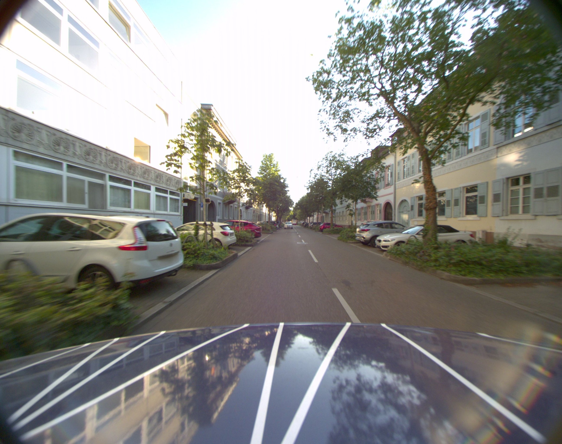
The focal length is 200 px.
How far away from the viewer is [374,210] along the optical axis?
25973mm

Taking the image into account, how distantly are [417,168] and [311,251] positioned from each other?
14.0 metres

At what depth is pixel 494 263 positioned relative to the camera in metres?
5.52

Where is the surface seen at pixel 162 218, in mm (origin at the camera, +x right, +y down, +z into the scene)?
(-8487, -399, 13945)

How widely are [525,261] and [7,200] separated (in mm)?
16035

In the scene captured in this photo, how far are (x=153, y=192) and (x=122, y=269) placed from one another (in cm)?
1161

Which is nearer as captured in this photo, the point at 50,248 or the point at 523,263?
the point at 50,248

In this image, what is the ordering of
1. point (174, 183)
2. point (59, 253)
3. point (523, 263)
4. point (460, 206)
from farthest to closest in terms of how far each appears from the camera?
point (174, 183)
point (460, 206)
point (523, 263)
point (59, 253)

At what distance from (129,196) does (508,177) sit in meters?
20.2

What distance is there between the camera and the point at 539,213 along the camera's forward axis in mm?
8728

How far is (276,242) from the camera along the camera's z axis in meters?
15.7

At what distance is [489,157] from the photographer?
36.0ft

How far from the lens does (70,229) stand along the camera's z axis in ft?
12.1

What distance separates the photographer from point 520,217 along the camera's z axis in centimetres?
948

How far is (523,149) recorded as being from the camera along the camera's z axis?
9386 millimetres

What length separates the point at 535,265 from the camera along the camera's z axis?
5433 millimetres

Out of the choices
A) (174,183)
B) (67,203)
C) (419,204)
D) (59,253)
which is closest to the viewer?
(59,253)

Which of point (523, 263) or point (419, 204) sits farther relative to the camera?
point (419, 204)

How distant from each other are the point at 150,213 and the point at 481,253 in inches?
660

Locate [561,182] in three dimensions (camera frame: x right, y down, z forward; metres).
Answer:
(11.35, -1.69, 8.02)

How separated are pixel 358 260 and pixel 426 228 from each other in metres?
2.83

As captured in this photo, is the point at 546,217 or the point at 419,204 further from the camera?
the point at 419,204

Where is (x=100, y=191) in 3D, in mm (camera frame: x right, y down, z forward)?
(-8799, -1582, 9542)
